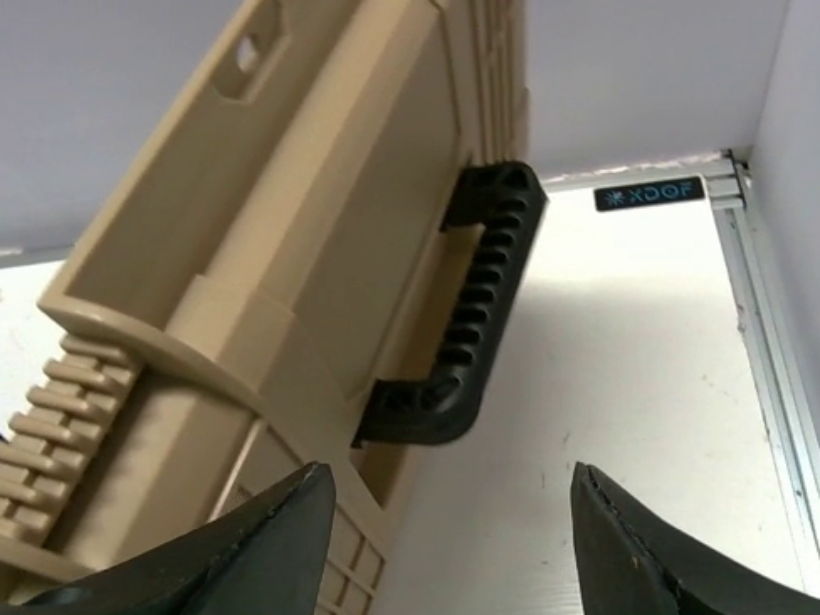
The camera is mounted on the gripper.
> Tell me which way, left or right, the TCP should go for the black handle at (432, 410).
left
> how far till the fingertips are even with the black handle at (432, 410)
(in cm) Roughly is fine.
6 centimetres
